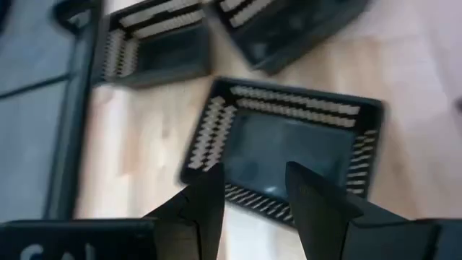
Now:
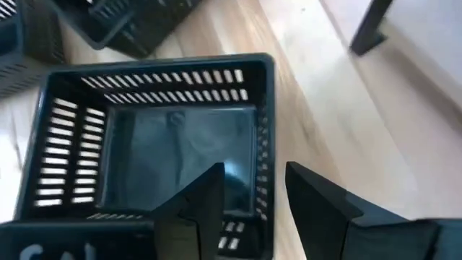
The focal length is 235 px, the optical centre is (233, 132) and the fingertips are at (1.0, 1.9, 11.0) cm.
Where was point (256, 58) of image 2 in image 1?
[374, 103]
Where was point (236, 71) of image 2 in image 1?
[354, 107]
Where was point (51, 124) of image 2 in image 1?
[205, 115]
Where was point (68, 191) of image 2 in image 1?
[203, 162]
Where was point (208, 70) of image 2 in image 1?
[331, 101]
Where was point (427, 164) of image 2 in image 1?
out of view
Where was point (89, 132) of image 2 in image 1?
[222, 124]
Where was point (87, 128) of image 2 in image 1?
[222, 121]
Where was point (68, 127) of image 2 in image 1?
[212, 119]
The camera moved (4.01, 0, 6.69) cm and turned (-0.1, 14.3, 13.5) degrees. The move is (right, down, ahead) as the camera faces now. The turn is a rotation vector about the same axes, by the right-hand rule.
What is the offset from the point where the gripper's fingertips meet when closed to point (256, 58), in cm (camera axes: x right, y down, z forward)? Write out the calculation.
Same point in image 1: (374, 103)
Lens distortion: small
Corrected for the turn = (374, 103) rotated by (0.1, -14.3, -13.5) degrees = (295, 83)
Disparity in x = 295 − 256 = 39 px
Pixels from centre = 295 − 233 = 62 px
Depth = (focal length × move right − pixels from centre × move ahead) / disparity = (235 × 4.01 − 62 × 6.69) / 39 = (942.35 − 414.78) / 39 = 527.57 / 39 = 13.5 cm
Right of the camera = (x − centre x) × depth / focal length = (256 − 233) × 13.5 / 235 = 1.3 cm
Down from the camera = (y − centre y) × depth / focal length = (58 − 132) × 13.5 / 235 = -4.3 cm
From the fingertips = (right, down, depth) − fingertips = (1.3, -4.3, 13.5) − (1.0, 1.9, 11.0) = (0.3, -6.2, 2.5) cm
Between the fingers? no
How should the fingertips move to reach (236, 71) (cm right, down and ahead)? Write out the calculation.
Same point in image 1: (354, 107)
Lens distortion: small
Corrected for the turn = (354, 107) rotated by (0.1, -14.3, -13.5) degrees = (279, 90)
Disparity in x = 279 − 236 = 43 px
Pixels from centre = 279 − 233 = 46 px
Depth = (focal length × move right − pixels from centre × move ahead) / disparity = (235 × 4.01 − 46 × 6.69) / 43 = (942.35 − 307.74) / 43 = 634.61 / 43 = 14.8 cm
Right of the camera = (x − centre x) × depth / focal length = (236 − 233) × 14.8 / 235 = 0.2 cm
Down from the camera = (y − centre y) × depth / focal length = (71 − 132) × 14.8 / 235 = -3.8 cm
From the fingertips = (right, down, depth) − fingertips = (0.2, -3.8, 14.8) − (1.0, 1.9, 11.0) = (-0.8, -5.7, 3.8) cm
Between the fingers? no
